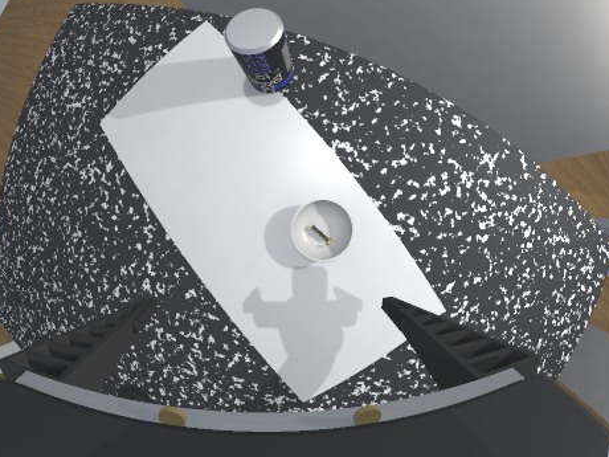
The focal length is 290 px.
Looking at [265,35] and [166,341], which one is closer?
[265,35]

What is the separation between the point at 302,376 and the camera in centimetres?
40.1

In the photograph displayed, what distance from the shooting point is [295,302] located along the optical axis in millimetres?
393

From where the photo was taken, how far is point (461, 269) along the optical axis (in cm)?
37.8

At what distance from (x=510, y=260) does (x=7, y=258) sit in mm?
1059

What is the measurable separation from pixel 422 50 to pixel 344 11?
0.724 ft

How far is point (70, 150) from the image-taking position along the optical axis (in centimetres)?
40.0

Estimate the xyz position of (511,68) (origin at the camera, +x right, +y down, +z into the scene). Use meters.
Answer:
(0.484, -0.351, 0.464)

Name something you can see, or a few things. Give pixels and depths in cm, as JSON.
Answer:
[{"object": "bolt", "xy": [322, 235], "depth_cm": 37.4}, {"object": "can", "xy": [261, 49], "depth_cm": 25.5}]

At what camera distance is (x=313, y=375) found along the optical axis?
0.40 metres

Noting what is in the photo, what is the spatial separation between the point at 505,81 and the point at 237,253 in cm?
72.0

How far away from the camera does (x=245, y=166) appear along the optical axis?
0.38 metres

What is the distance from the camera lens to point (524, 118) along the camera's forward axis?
1.962 feet

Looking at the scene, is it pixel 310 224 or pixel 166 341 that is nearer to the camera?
pixel 310 224

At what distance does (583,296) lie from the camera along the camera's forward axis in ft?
1.20

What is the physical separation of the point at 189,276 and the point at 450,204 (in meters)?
0.39

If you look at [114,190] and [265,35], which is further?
[114,190]

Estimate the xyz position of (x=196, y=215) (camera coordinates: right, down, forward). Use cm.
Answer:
(-15.5, -1.9, 39.3)
